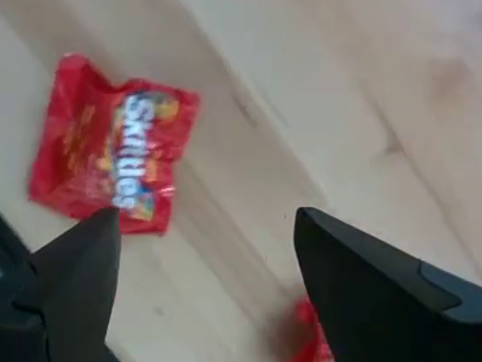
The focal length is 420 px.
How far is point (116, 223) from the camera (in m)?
0.098
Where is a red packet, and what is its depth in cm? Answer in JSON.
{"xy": [117, 128], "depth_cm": 19.5}
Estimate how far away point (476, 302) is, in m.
0.060
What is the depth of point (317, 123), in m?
0.208
